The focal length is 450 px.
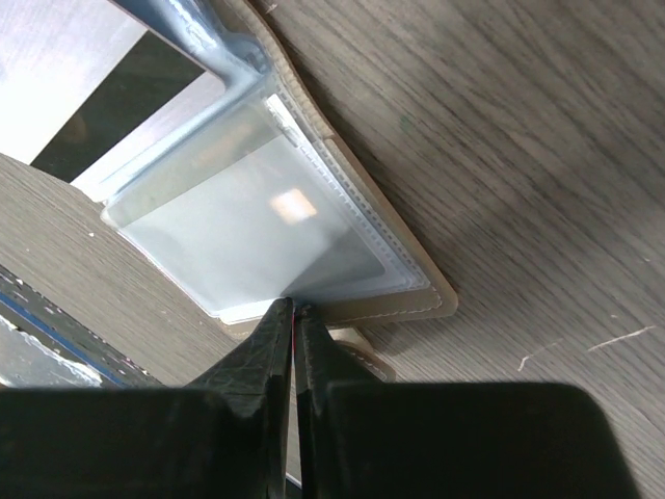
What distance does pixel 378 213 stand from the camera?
105 millimetres

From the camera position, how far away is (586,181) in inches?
3.36

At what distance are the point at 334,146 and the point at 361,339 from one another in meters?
0.074

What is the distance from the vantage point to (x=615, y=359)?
113 millimetres

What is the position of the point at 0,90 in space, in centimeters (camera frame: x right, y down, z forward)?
(-7.8, -3.7, 10.0)

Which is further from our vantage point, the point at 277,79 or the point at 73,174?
the point at 73,174

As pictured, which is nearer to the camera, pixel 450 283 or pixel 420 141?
pixel 420 141

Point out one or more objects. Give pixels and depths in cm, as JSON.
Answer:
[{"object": "wood-grain table", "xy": [541, 156], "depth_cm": 8.6}]

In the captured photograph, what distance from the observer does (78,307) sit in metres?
0.263

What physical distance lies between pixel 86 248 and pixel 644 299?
0.679 ft

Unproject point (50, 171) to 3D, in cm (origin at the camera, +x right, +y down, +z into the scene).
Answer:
(-8.6, -2.4, 13.1)

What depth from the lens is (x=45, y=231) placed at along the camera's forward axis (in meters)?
0.207

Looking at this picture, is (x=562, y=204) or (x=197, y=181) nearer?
(x=562, y=204)

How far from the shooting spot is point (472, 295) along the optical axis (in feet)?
0.388

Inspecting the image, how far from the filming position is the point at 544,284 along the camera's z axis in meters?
0.106

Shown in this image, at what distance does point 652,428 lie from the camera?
0.126 metres

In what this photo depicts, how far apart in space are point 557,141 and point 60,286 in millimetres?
264

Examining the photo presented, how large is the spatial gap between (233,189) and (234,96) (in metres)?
0.028
